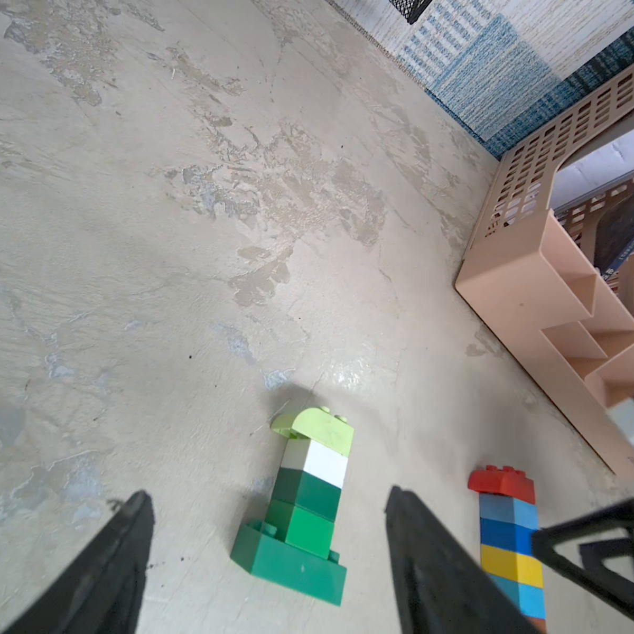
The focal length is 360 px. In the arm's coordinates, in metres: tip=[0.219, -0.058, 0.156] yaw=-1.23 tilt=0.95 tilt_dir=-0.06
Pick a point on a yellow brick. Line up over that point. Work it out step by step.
Yellow brick: at (514, 566)
Spot straight below the gripper: (164, 480)
Gap right in the image ~ 0.269 m
Gap up in the image ~ -0.062 m
Image right, in the arm's axes = (cos(yaw), sin(yaw)) = (cos(-1.23), sin(-1.23)) = (0.334, -0.942)
Image up, in the arm's axes = (-sin(yaw), cos(yaw)) = (0.942, 0.334)
Move = gap right * image right + gap up * image up = 0.269 * (0.334, -0.942) + (-0.062) * (0.942, 0.334) = (0.031, -0.274) m
Goal = tip + move = (0.219, -0.058) + (0.031, -0.274) = (0.250, -0.332) m
Distance to move = sqrt(0.031**2 + (-0.274)**2) = 0.276 m
Lined up before moving (within 0.02 m)? 0.276 >= 0.02, so no
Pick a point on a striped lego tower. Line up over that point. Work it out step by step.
Striped lego tower: at (281, 547)
Spot straight below the gripper: (164, 480)
Gap right in the image ~ 0.061 m
Gap up in the image ~ -0.032 m
Image right, in the arm's axes = (cos(yaw), sin(yaw)) = (cos(-1.23), sin(-1.23)) = (0.334, -0.942)
Image up, in the arm's axes = (-sin(yaw), cos(yaw)) = (0.942, 0.334)
Move = gap right * image right + gap up * image up = 0.061 * (0.334, -0.942) + (-0.032) * (0.942, 0.334) = (-0.010, -0.068) m
Goal = tip + move = (0.219, -0.058) + (-0.010, -0.068) = (0.209, -0.126) m
Distance to move = sqrt((-0.010)**2 + (-0.068)**2) = 0.069 m
Lined up before moving (within 0.02 m)? 0.069 >= 0.02, so no
